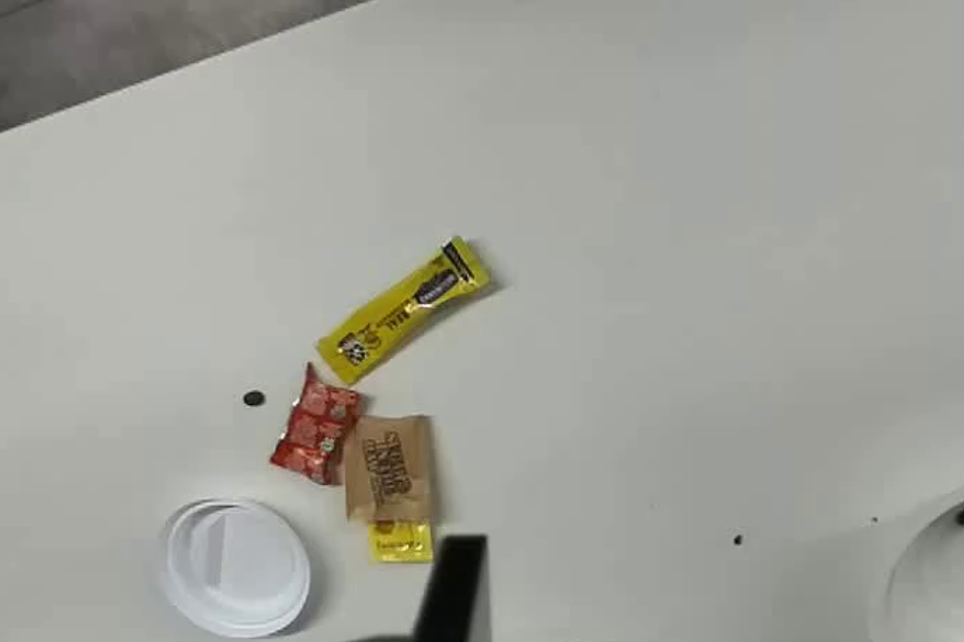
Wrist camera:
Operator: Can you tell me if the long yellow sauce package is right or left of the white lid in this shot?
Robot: Right.
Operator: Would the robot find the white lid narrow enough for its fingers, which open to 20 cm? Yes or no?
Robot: Yes.
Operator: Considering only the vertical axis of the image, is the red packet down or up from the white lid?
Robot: Up.
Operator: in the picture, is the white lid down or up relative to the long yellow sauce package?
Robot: Down.
